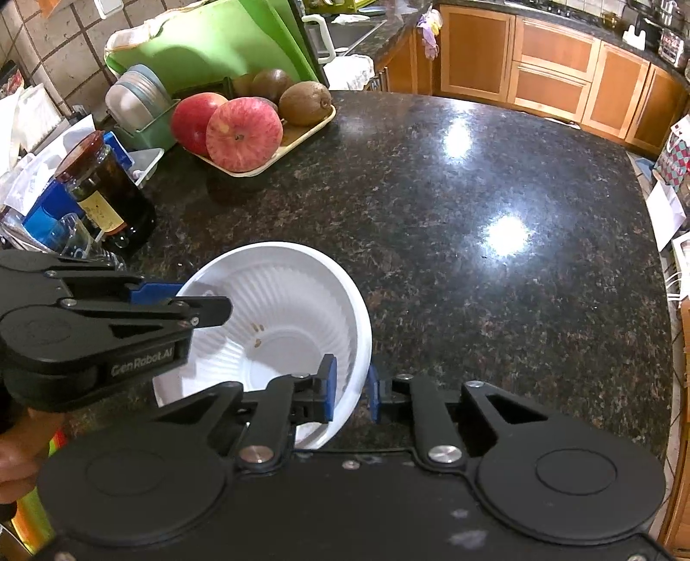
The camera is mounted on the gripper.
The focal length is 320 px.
**How far from the camera would you say the dark jar at pixel 108,194 is, in cm? Just the number.**
23.4

**From this vantage point, how far off is the white bowl at pixel 276,319, in cm? Just the number.**
19.1

**What's the depth of pixel 505,133 in this frame, in cm? Just the number.**
29.8

